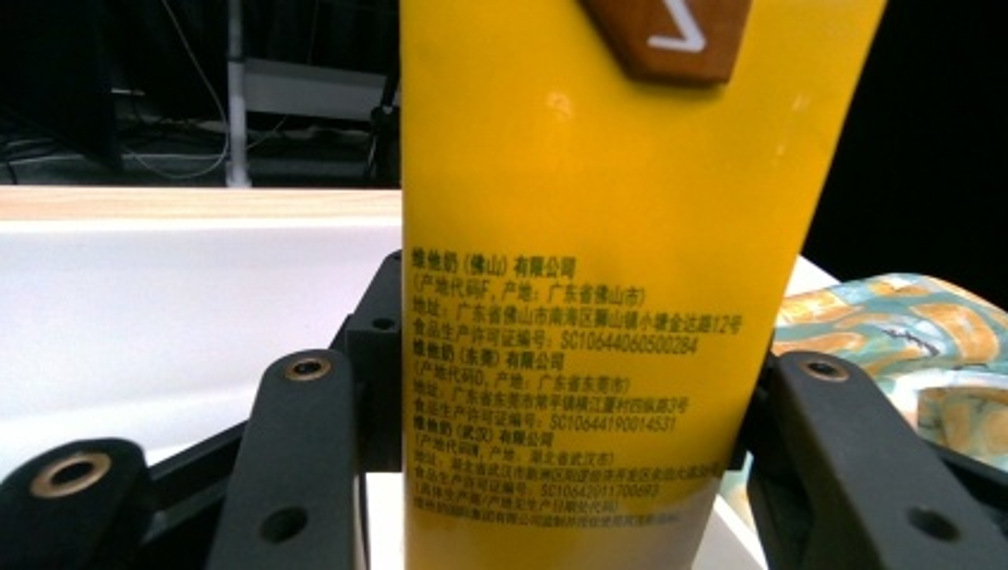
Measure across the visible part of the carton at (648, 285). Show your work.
Real size ≈ 5.0 cm
Opposite edges: (402, 285), (785, 285)
Apparent size = 785 - 402 = 383 px
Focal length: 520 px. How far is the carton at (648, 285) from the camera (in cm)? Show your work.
Distance from the camera = focal length · real size / apparent size = 520 · 5.0 / 383 = 6.8 cm
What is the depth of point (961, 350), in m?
0.254
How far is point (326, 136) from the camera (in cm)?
196.1
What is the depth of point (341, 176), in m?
1.736
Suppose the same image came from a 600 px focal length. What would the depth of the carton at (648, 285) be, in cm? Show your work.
Distance from the camera = focal length · real size / apparent size = 600 · 5.0 / 383 = 7.8 cm
